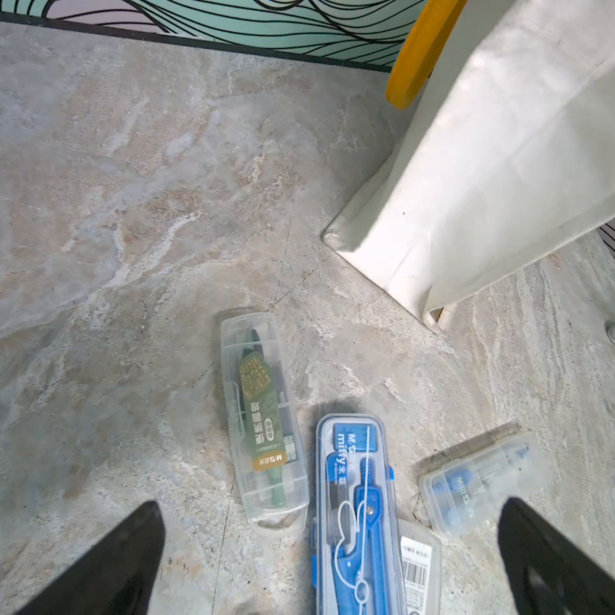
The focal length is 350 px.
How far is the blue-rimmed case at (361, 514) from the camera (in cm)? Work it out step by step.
Actual size ≈ 5.3 cm
Edge pixels: (315, 518), (396, 512)
Size in pixels = √((396 - 315)² + (518 - 512)²) = 81 px
Depth = focal length · actual size / size in pixels = 350 · 5.3 / 81 = 22.9 cm
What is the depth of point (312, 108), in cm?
39.6
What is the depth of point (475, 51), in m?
0.186
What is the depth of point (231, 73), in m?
0.370
